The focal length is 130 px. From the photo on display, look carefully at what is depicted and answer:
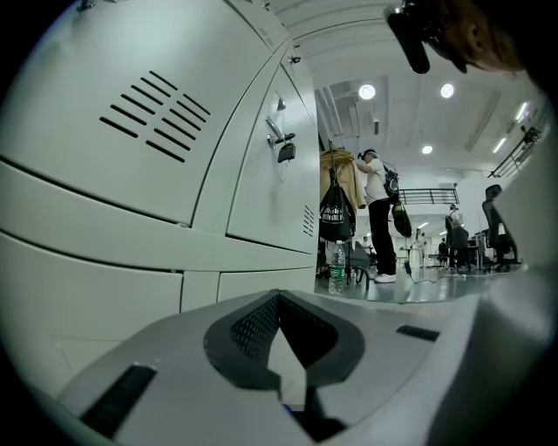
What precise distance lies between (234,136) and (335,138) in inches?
237.41

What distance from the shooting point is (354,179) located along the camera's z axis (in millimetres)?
1302

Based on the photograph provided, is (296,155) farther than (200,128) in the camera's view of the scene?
Yes

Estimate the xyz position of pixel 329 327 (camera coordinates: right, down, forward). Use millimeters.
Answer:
(28, 55, 58)

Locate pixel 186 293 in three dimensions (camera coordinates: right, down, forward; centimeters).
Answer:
(-6.5, 4.8, 7.6)

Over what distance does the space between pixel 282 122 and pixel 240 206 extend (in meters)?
0.19

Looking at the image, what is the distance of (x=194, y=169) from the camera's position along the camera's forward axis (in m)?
0.08

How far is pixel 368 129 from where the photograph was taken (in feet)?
12.45

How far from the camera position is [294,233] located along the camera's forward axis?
0.743ft

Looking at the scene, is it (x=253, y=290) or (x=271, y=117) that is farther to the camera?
(x=271, y=117)

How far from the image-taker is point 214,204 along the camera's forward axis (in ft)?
0.33

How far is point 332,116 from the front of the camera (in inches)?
141.57

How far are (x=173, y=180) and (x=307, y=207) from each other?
25.6cm

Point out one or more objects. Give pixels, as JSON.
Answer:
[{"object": "distant standing people", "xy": [377, 214]}]

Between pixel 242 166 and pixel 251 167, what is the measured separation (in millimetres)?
13

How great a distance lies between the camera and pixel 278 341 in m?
0.17

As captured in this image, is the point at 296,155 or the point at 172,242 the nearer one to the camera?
the point at 172,242

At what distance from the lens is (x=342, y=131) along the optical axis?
4.11 metres
